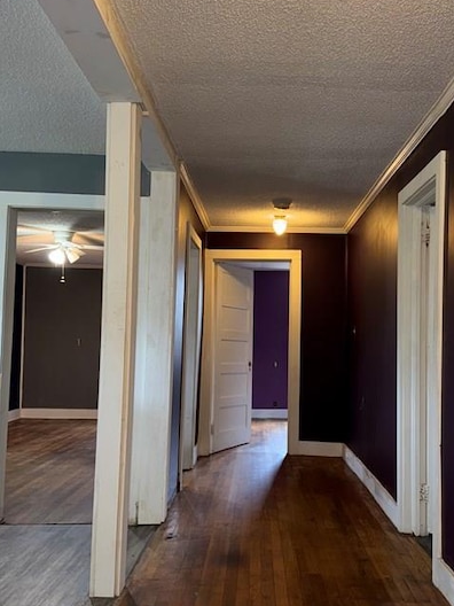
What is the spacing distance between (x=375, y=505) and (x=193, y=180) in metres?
2.66

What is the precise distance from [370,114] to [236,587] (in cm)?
238

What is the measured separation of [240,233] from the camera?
5.77m

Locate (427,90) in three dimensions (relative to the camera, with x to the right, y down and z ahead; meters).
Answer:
(0.92, -0.98, 2.57)

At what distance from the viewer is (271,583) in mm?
2528

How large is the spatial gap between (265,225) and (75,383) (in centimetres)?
451

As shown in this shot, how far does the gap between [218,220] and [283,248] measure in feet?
2.48

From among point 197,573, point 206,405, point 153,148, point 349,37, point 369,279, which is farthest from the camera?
point 206,405

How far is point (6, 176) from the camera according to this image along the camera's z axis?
3726mm

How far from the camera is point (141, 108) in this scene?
104 inches

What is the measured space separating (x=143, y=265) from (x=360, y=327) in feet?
7.05

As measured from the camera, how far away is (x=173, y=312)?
3.60 meters

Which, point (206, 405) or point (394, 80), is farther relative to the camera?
point (206, 405)

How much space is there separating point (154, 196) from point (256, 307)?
5.97 m

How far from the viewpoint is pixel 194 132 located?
324 cm

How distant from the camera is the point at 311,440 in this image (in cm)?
564

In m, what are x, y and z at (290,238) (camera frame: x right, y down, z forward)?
(0.66, -0.66, 5.78)

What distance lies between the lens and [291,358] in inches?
225

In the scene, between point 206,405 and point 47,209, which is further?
point 206,405

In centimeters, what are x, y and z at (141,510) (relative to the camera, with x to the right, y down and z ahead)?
(-51, 126, 343)

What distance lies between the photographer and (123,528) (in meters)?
2.44

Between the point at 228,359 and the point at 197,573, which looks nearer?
the point at 197,573

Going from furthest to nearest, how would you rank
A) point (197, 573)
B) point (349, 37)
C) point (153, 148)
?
point (153, 148) → point (197, 573) → point (349, 37)
